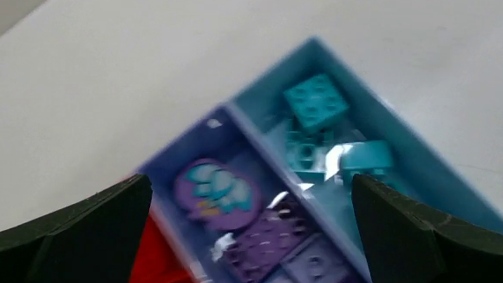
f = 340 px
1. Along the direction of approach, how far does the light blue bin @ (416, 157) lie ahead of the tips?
4.4cm
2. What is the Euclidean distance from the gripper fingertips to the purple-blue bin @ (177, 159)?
10.0cm
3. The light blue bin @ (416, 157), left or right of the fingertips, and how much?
right: 10.2cm
